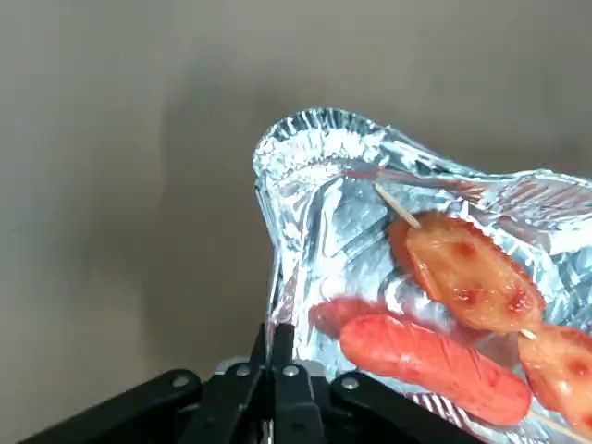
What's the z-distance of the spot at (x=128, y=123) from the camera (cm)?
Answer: Estimated at 15.1 cm.
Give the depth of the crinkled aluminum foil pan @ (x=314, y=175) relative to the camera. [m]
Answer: It's about 0.146 m away.
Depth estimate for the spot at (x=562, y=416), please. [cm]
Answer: Roughly 16.4 cm from the viewpoint.
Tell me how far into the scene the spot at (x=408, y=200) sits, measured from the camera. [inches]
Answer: 6.6 in.
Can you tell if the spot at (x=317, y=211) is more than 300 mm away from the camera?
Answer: no
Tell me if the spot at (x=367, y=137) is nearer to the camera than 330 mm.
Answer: yes
